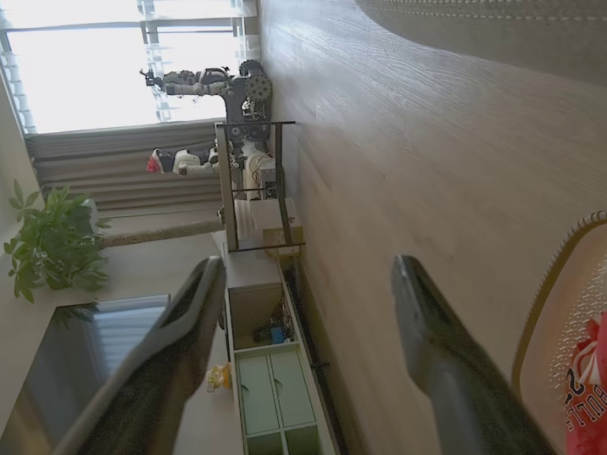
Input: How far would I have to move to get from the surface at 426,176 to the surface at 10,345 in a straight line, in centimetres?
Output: My estimate is 332.9 centimetres.
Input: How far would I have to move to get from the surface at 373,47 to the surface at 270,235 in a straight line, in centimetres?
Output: My estimate is 159.1 centimetres.
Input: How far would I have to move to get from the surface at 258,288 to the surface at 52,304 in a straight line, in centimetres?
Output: My estimate is 196.8 centimetres.
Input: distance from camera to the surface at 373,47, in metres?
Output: Around 1.204 metres.
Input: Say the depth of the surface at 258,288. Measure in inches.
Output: About 98.9 inches.
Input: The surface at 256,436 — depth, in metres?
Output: It's 1.764 metres away.
